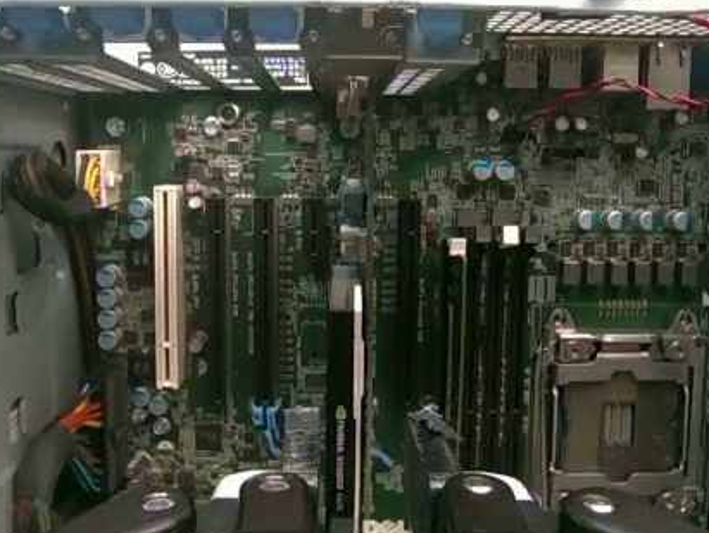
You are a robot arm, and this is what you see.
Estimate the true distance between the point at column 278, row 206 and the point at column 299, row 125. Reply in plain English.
About 0.036 m.

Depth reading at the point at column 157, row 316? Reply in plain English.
Looks like 0.284 m.

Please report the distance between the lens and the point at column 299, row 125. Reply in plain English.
Maybe 0.287 m.

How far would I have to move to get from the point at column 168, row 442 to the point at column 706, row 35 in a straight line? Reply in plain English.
The distance is about 0.276 m.

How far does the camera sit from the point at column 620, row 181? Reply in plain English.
About 0.295 m from the camera.

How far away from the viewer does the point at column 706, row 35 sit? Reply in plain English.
It's 0.251 m away.

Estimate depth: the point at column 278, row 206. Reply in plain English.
It's about 0.289 m away.

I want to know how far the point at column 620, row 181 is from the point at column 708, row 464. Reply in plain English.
It's about 0.135 m.

